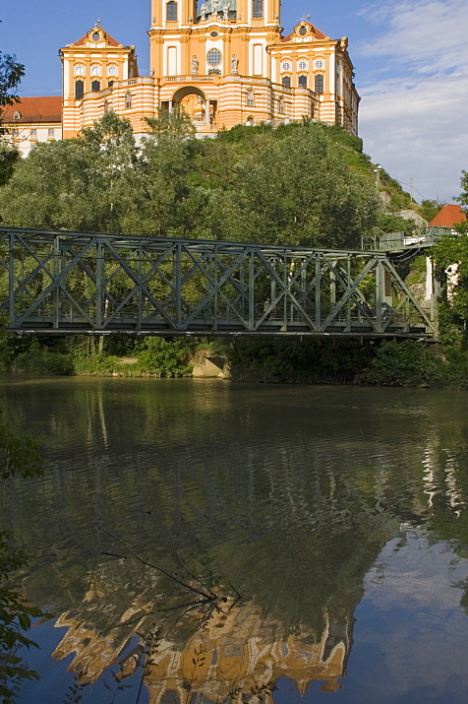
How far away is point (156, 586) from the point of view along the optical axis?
9.51 metres

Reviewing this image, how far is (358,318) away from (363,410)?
1224 centimetres

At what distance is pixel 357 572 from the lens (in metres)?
10.3

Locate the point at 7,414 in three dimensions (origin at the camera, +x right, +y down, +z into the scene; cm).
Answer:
(-743, 203, 2742)

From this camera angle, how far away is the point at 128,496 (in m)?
14.5

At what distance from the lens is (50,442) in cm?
2156

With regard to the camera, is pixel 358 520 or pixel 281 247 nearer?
pixel 358 520

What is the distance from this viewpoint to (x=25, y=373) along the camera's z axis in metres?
50.2

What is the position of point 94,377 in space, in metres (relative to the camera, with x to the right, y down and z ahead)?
(-7.99, 1.46, 48.04)

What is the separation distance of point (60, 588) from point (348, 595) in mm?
3220

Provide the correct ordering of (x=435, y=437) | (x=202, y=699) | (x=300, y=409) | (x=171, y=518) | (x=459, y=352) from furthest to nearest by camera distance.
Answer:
(x=459, y=352) > (x=300, y=409) > (x=435, y=437) > (x=171, y=518) > (x=202, y=699)

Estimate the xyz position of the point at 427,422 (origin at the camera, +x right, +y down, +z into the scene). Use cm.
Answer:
(574, 209, 2522)

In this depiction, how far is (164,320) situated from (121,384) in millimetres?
10573

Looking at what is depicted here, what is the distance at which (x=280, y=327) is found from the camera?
35.7 metres

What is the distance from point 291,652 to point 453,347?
114ft

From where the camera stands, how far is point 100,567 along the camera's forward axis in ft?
33.7

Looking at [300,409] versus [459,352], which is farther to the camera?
[459,352]

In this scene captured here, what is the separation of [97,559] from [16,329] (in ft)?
55.3

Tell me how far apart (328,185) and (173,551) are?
118 ft

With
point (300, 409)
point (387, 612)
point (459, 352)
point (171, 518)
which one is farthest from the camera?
point (459, 352)

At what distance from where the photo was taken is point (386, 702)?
23.3ft

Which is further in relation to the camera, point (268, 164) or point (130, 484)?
point (268, 164)

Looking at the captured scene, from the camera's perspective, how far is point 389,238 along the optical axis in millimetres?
43364
